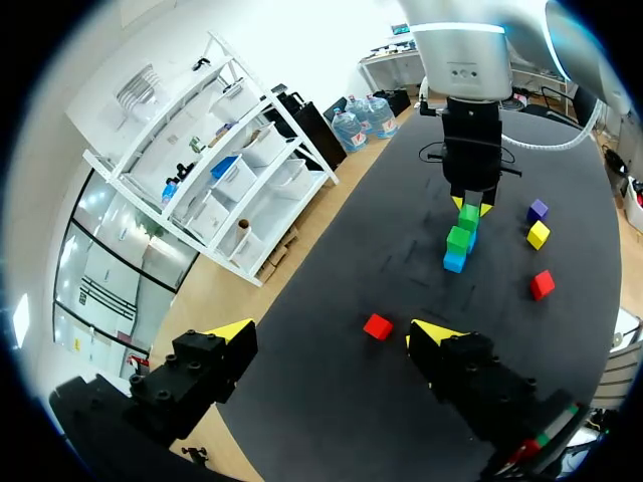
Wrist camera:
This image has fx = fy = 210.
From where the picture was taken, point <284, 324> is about 410 millimeters away.
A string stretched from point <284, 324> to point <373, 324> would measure 200 millimeters.
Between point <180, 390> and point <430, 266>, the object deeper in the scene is point <430, 266>.
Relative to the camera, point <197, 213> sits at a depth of 1117 millimeters.
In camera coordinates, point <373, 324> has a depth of 296 millimeters.
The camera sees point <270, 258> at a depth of 1612 millimeters.
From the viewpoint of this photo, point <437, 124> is 513 millimeters away.
